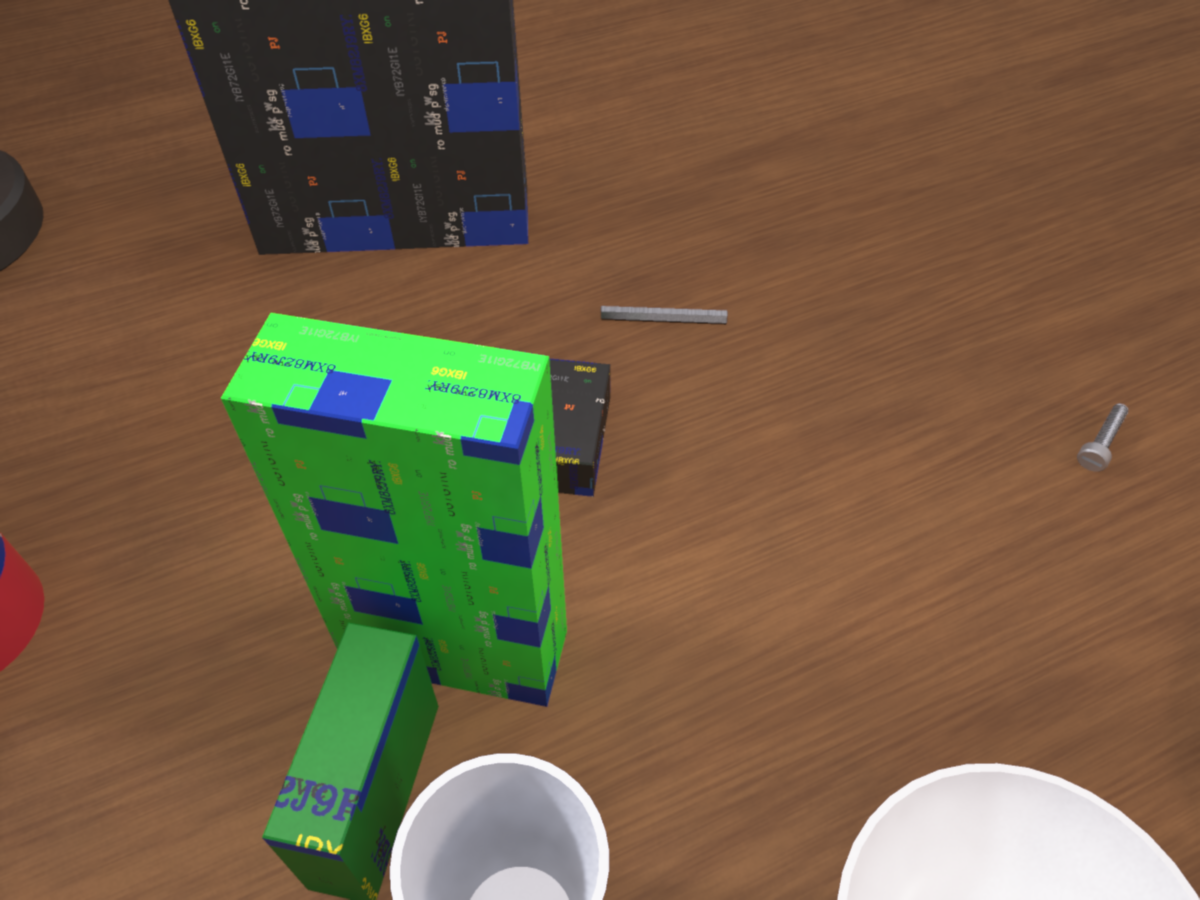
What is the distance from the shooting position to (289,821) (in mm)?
351

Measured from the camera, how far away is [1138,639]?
1.537 feet

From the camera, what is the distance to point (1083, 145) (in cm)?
70.0

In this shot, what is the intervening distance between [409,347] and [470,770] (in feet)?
0.471

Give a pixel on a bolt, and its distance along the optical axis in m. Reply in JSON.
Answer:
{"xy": [1098, 449], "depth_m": 0.518}

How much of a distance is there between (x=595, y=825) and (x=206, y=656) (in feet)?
0.746

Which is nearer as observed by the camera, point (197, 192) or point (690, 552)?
point (690, 552)

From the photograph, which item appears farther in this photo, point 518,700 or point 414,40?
point 414,40

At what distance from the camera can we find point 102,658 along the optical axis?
0.465 metres

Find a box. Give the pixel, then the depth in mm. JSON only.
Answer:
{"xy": [415, 492], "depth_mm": 332}

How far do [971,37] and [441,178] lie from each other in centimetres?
45.6

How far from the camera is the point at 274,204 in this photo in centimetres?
60.4

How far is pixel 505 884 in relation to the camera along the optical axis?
0.400m

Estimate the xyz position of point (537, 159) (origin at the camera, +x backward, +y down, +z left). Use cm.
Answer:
(-69.3, -19.9, 4.3)

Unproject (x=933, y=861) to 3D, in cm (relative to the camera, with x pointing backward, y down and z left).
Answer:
(-40.0, 16.3, -13.2)

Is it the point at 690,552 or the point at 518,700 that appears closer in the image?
the point at 518,700

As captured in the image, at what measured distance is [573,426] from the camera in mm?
512

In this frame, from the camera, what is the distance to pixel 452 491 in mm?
327

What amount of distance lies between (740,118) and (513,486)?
0.491 m
